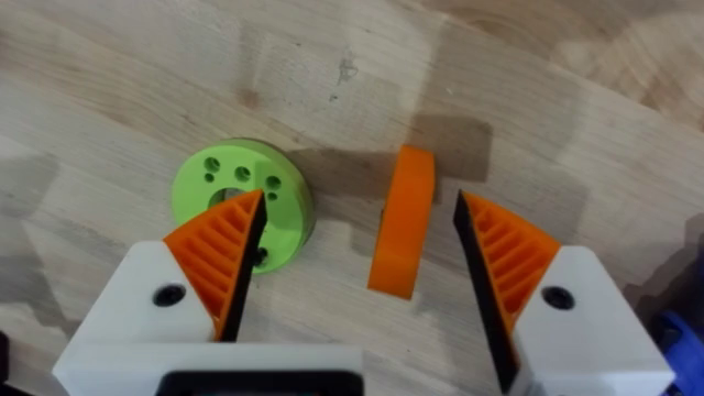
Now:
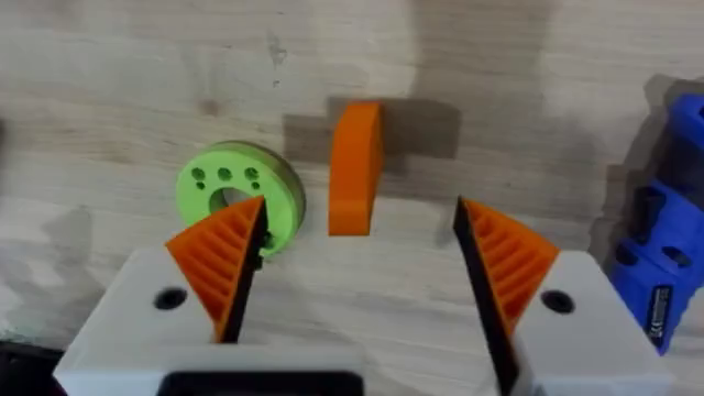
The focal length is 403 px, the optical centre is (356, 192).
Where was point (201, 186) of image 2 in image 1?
[210, 179]
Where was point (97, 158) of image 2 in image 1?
[92, 109]
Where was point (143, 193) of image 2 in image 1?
[132, 163]
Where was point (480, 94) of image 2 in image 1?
[534, 178]
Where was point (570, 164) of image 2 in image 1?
hidden
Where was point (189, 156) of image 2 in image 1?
[204, 141]
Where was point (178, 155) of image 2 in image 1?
[191, 136]
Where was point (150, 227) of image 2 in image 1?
[123, 201]
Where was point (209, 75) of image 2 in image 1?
[263, 65]
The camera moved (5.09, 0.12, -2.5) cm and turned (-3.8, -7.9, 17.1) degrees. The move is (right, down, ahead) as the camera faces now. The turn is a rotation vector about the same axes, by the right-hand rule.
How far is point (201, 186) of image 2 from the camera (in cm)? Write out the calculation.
Same point in image 1: (210, 179)
Lens distortion: small
Without the rotation = (210, 179) rotated by (3.8, 7.9, -17.1) degrees = (268, 187)
Disparity in x = 268 - 201 = 67 px
Pixels from centre = 268 - 356 = -88 px
Depth = (focal length × move right - pixels from centre × move ahead) / disparity = (403 × 5.09 - (-88) × (-2.5)) / 67 = (2051.27 - 220) / 67 = 1831.27 / 67 = 27.3 cm
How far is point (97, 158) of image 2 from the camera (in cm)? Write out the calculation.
Same point in image 1: (92, 109)
Lens distortion: small
Without the rotation = (92, 109) rotated by (3.8, 7.9, -17.1) degrees = (148, 157)
Disparity in x = 148 - 97 = 51 px
Pixels from centre = 148 - 356 = -208 px
Depth = (focal length × move right - pixels from centre × move ahead) / disparity = (403 × 5.09 - (-208) × (-2.5)) / 51 = (2051.27 - 520) / 51 = 1531.27 / 51 = 30.0 cm
